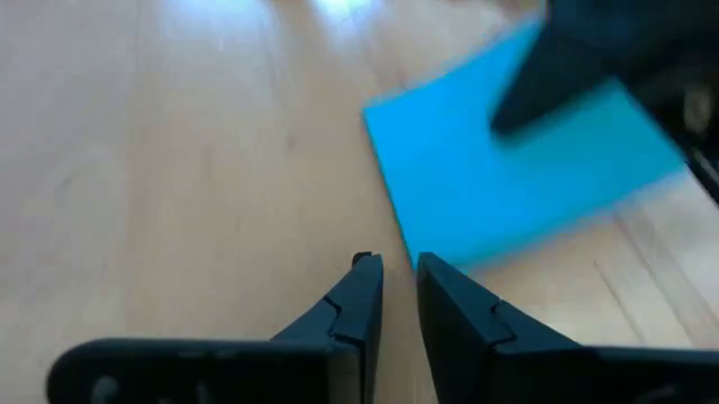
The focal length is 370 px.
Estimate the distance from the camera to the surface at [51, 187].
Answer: 9.0cm
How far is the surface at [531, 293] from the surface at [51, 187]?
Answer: 14.2cm
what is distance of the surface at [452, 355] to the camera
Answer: 7.3cm
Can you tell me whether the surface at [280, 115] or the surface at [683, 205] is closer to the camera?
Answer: The surface at [280, 115]
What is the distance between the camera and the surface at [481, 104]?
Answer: 12.2cm
